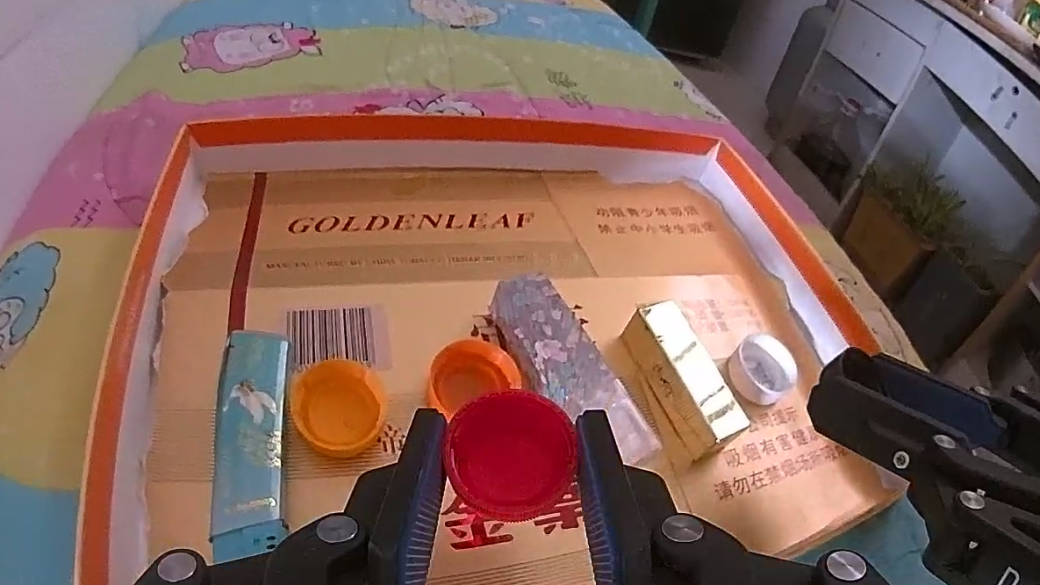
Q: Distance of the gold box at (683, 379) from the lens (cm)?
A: Around 18.7cm.
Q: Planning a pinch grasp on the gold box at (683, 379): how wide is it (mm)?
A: Around 25mm.
